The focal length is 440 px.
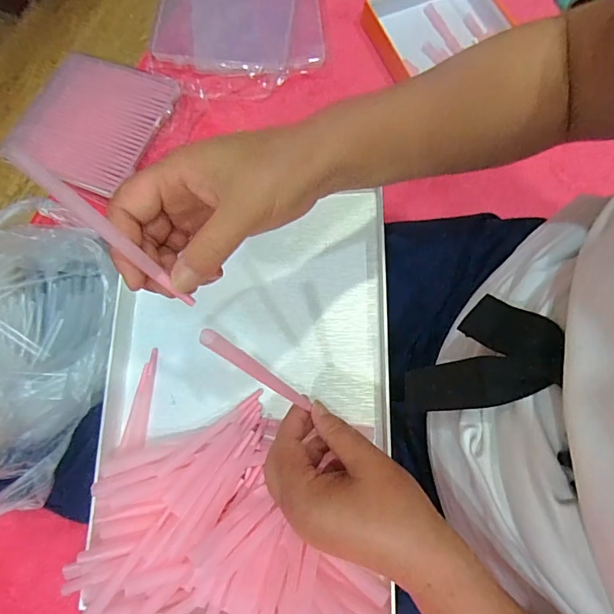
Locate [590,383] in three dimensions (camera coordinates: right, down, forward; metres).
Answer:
(0.125, 0.034, 0.194)

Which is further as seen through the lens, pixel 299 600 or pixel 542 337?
pixel 299 600

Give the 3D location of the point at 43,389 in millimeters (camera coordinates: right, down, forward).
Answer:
(-255, 80, 418)

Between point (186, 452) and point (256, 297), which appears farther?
point (256, 297)

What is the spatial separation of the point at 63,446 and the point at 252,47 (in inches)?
23.75

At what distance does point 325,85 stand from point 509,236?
431mm

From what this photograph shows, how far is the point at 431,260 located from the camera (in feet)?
1.28

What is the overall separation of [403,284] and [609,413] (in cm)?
22.0

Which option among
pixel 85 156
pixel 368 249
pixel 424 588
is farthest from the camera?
pixel 85 156

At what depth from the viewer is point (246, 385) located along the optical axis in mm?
402

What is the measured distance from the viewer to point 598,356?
19.4 centimetres

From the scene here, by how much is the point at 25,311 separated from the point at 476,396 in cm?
46.1

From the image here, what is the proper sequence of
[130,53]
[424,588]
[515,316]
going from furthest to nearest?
[130,53] → [515,316] → [424,588]

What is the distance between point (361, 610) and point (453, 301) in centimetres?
25.5

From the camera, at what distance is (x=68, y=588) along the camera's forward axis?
0.34 metres

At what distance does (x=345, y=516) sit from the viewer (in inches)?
10.04

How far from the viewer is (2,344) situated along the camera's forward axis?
1.476ft

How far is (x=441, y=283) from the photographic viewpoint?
15.23 inches

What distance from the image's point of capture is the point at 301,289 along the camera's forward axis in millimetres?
421

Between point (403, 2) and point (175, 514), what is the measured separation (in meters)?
0.79

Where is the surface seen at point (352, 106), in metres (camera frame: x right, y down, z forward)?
(0.028, -0.122, 0.269)

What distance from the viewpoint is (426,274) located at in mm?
388
